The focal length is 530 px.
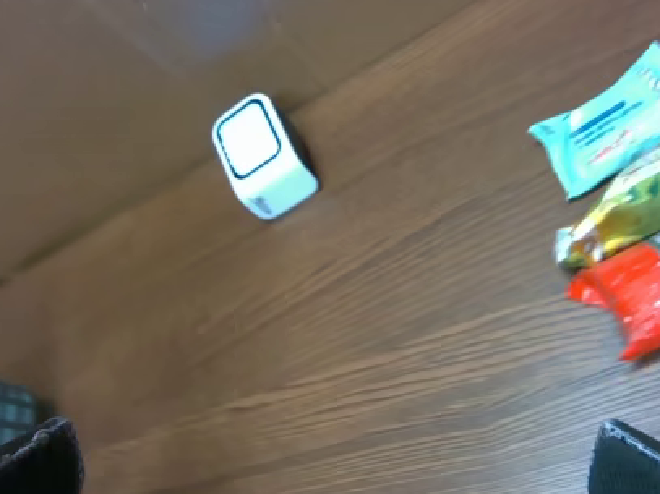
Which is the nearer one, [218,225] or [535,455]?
[535,455]

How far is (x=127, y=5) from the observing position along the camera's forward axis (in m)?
0.586

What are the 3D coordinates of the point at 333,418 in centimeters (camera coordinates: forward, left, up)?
(50.5, -0.3, -16.7)

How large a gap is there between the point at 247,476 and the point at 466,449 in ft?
0.764

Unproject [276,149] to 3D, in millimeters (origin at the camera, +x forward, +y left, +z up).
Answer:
(608, 61, 111)

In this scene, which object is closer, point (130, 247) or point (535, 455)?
point (535, 455)

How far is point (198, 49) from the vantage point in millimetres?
641

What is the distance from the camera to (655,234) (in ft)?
1.301

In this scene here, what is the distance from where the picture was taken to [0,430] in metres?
0.651

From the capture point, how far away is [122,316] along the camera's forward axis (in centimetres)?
75.0

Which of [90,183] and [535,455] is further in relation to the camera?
[90,183]

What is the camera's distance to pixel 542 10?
1.864ft

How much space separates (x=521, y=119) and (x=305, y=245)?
0.881 feet

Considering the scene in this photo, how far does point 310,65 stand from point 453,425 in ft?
1.534

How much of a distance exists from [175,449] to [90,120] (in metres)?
0.446

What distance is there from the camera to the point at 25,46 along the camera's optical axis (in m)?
0.615

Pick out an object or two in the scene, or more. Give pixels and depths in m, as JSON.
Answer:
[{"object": "scanner", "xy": [265, 157], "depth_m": 0.613}]

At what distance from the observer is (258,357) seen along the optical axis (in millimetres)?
587
